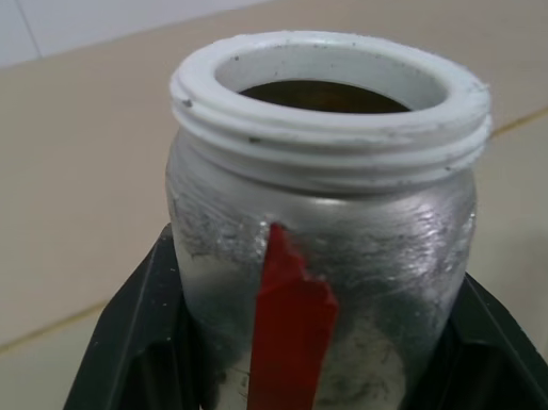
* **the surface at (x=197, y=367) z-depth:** 7 cm
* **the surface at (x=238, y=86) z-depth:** 6 cm
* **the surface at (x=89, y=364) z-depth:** 6 cm
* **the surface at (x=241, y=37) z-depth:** 6 cm
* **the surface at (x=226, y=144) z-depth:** 5 cm
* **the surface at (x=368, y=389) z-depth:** 6 cm
